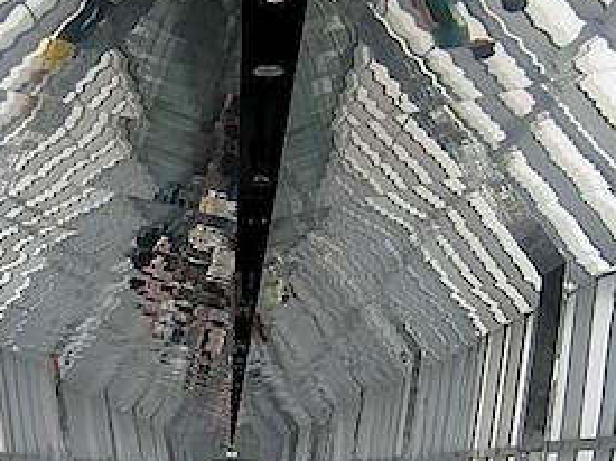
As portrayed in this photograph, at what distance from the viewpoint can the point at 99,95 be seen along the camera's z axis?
9261 millimetres

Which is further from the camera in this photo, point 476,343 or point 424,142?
point 476,343

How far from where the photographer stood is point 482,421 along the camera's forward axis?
25300 millimetres

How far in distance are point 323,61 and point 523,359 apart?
47.9ft

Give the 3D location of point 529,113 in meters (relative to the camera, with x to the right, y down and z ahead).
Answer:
(1.44, -0.76, 9.87)

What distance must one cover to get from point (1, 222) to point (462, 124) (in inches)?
231

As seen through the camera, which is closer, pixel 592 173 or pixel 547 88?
pixel 547 88

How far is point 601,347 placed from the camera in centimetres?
1855

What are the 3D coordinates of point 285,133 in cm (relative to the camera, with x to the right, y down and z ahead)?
(-15, -65, 1013)

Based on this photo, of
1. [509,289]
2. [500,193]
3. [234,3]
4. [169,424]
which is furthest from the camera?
[169,424]

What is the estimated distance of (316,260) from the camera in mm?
16905

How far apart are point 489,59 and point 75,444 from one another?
108 ft

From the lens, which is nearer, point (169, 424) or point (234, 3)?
point (234, 3)

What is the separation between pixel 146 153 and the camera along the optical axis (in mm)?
11017

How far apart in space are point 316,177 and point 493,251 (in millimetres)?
4665

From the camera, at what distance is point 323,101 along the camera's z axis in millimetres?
9376

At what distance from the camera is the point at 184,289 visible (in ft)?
65.4

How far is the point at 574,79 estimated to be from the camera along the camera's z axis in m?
9.02

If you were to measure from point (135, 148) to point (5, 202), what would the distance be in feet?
9.02

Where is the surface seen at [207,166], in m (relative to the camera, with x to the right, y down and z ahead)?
(-0.76, -0.48, 11.30)

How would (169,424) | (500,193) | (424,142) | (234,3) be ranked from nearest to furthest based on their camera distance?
(234,3) → (424,142) → (500,193) → (169,424)

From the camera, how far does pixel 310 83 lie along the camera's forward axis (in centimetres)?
878

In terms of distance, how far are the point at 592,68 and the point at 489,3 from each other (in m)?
1.71
